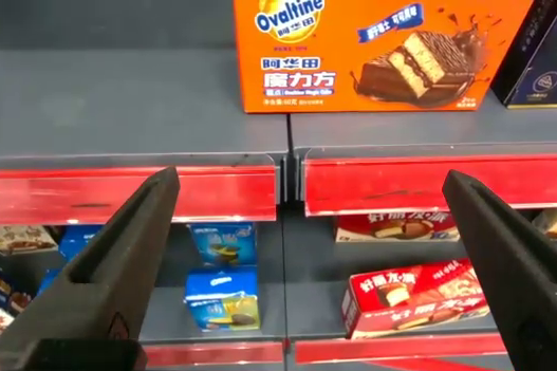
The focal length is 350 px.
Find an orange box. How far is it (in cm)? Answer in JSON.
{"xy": [338, 54], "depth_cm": 22.3}
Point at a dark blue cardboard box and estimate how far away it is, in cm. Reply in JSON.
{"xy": [221, 289], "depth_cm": 46.3}
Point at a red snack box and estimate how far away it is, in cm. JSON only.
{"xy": [400, 299], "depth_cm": 46.8}
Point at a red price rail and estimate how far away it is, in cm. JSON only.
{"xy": [548, 154], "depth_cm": 23.3}
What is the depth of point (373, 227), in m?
0.607
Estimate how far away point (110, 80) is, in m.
0.286
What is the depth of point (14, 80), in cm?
28.7
